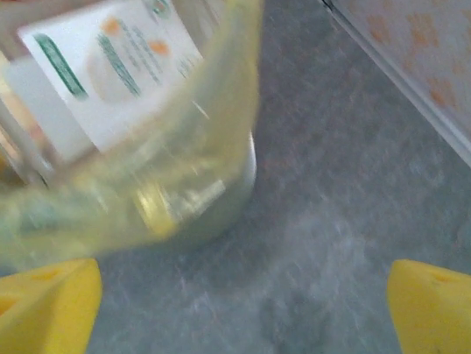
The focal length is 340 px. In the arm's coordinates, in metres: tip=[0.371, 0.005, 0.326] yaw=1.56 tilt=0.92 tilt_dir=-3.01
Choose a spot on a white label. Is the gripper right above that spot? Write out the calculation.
White label: at (109, 60)
Where the gripper would land: (297, 302)
Error right in the picture ≈ -0.069 m
Error up in the picture ≈ 0.100 m
Picture right, in the arm's axes = (cos(yaw), sin(yaw)) = (cos(1.56), sin(1.56)) = (0.011, 1.000)
Picture up, in the arm's axes = (-sin(yaw), cos(yaw)) = (-1.000, 0.011)
Move = error right × picture right + error up × picture up = -0.069 × (0.011, 1.000) + 0.100 × (-1.000, 0.011) = (-0.101, -0.068) m
Goal = tip + move = (0.371, 0.005) + (-0.101, -0.068) = (0.270, -0.063) m
Distance to move = √((-0.101)² + (-0.068)²) = 0.122 m
Lined up (within 0.02 m)? 0.122 ≥ 0.02, so no
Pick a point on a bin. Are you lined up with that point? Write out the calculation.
Bin: at (214, 123)
Where the gripper would land: (297, 302)
Error right in the picture ≈ -0.021 m
Error up in the picture ≈ 0.071 m
Picture right, in the arm's axes = (cos(yaw), sin(yaw)) = (cos(1.56), sin(1.56)) = (0.011, 1.000)
Picture up, in the arm's axes = (-sin(yaw), cos(yaw)) = (-1.000, 0.011)
Move = error right × picture right + error up × picture up = -0.021 × (0.011, 1.000) + 0.071 × (-1.000, 0.011) = (-0.071, -0.020) m
Goal = tip + move = (0.371, 0.005) + (-0.071, -0.020) = (0.300, -0.015) m
Distance to move = √((-0.071)² + (-0.020)²) = 0.074 m
Lined up (within 0.02 m)? 0.074 ≥ 0.02, so no
